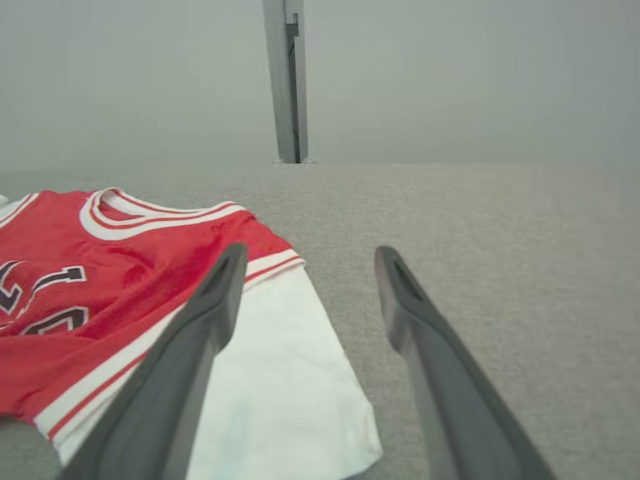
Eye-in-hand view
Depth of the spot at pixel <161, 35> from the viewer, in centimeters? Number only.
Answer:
56.5
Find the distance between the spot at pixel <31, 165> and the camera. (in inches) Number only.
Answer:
29.1
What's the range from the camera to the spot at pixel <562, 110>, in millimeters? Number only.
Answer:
583
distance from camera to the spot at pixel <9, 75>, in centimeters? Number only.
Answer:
61.3
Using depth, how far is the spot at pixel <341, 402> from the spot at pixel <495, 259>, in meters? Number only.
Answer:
0.155
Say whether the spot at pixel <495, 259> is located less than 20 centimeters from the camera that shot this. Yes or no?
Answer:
no
